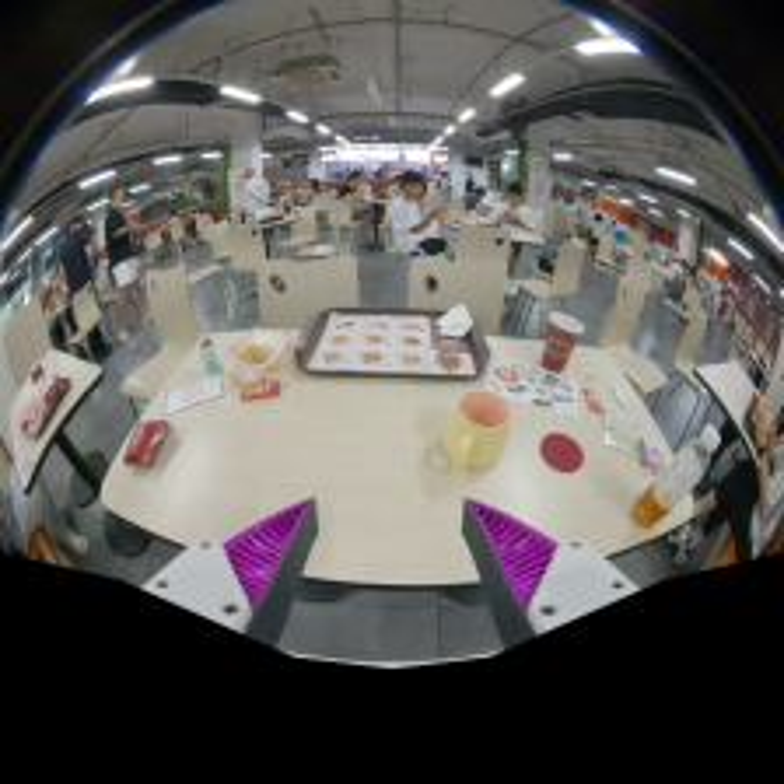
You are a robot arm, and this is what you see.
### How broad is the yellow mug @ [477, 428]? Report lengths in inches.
Just about 3.7 inches.

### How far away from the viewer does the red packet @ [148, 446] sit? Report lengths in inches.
About 16.9 inches from the camera.

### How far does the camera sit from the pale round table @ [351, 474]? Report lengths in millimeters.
It's 458 millimeters away.

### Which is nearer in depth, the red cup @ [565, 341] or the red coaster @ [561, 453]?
The red coaster, I think.

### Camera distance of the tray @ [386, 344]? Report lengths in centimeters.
73.1 centimeters, roughly.

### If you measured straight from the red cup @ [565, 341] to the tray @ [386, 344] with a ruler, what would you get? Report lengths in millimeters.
It's about 424 millimeters.

